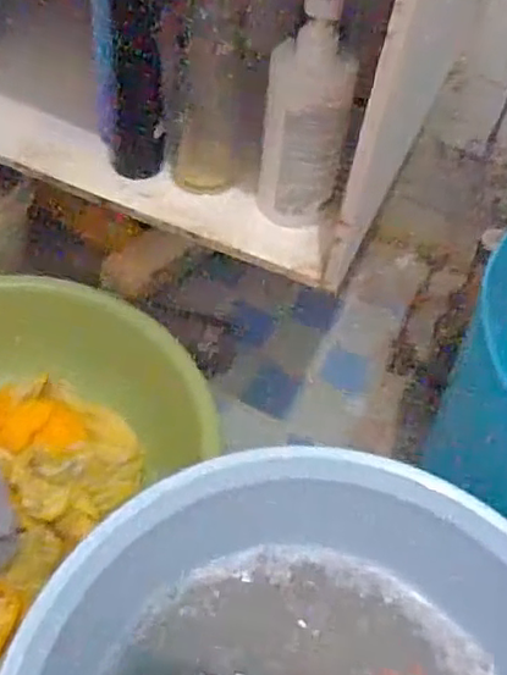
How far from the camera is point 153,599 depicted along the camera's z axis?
57.7 centimetres

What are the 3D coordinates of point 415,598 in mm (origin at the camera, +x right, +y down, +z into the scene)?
(124, 198, 602)

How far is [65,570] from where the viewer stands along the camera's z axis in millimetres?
498

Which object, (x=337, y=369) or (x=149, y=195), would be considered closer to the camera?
(x=149, y=195)

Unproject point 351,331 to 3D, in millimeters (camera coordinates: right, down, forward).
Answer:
(129, -9, 1011)

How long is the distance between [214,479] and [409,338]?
0.53 m

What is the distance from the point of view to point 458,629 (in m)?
0.59

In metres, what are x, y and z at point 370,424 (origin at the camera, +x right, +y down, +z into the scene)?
(0.150, 0.109, 0.988)

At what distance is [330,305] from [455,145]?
27.2cm

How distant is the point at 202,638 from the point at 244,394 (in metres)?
0.40

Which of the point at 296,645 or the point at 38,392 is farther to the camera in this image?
the point at 38,392

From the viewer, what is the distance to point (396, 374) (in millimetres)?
1004

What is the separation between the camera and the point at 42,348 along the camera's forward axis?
0.85m

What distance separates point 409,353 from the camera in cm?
101.6

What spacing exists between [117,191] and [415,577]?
408 mm

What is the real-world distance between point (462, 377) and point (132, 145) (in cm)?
55.9

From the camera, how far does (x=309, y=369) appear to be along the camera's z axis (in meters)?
0.99

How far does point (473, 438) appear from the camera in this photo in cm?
99.8

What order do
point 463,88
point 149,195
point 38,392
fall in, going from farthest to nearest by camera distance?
point 463,88
point 38,392
point 149,195

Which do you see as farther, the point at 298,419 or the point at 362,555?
the point at 298,419

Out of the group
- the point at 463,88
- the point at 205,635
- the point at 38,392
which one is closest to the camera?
the point at 205,635

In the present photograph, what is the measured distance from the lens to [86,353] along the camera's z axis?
0.86 metres

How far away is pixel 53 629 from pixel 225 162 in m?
0.40
